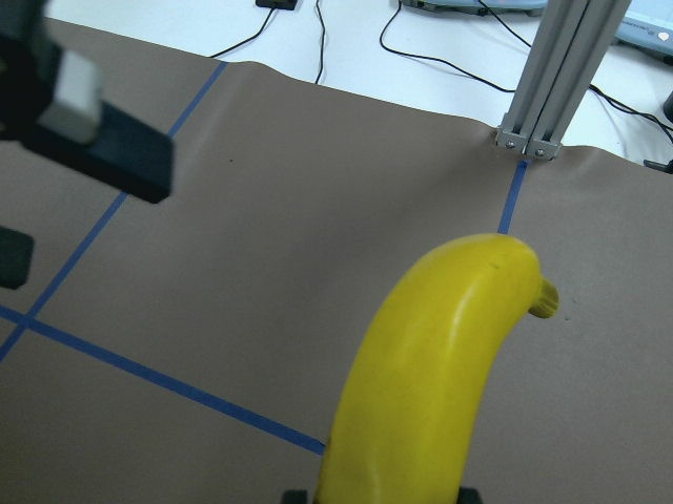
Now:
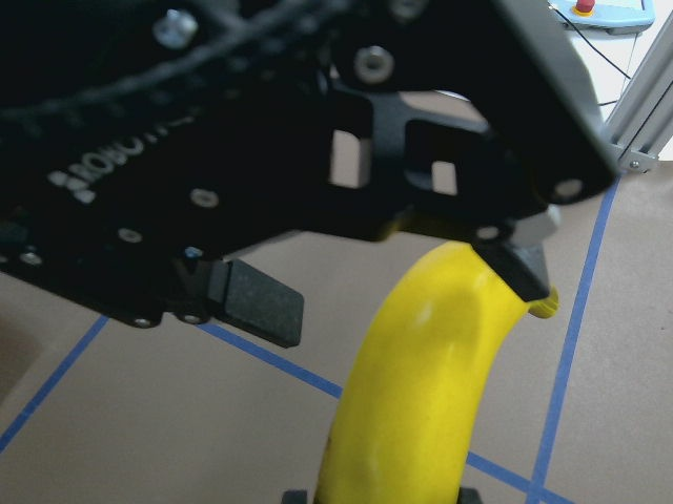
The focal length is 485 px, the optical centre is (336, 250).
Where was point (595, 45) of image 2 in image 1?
[514, 29]
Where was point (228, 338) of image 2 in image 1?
[124, 370]
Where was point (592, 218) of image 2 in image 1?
[498, 212]
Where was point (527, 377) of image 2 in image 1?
hidden
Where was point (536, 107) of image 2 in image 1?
moved
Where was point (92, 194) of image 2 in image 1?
out of view
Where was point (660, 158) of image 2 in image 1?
[564, 143]
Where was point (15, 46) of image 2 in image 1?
out of view
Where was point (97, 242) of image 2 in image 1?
out of view
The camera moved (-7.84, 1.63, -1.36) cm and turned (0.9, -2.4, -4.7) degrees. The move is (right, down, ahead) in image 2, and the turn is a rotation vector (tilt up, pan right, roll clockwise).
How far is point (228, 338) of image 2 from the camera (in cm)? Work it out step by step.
Match in image 1: (124, 370)
Lens distortion: small
Corrected for the turn = (124, 370) rotated by (-0.9, 2.4, 4.7) degrees = (138, 359)
Shift in x = 138 - 228 = -90 px
Pixels from centre = 138 - 336 = -198 px
Depth = (focal length * move right - pixels from centre * move ahead) / shift = (485 * (-7.84) - (-198) * (-1.36)) / (-90) = (-3802.4 - 269.28) / (-90) = -4071.68 / (-90) = 45.2 cm
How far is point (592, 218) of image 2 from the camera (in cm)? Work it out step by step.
Match in image 1: (498, 212)
Lens distortion: small
Corrected for the turn = (498, 212) rotated by (-0.9, 2.4, 4.7) degrees = (523, 234)
Shift in x = 523 - 592 = -69 px
Pixels from centre = 523 - 336 = 187 px
Depth = (focal length * move right - pixels from centre * move ahead) / shift = (485 * (-7.84) - 187 * (-1.36)) / (-69) = (-3802.4 - (-254.32)) / (-69) = -3548.08 / (-69) = 51.4 cm
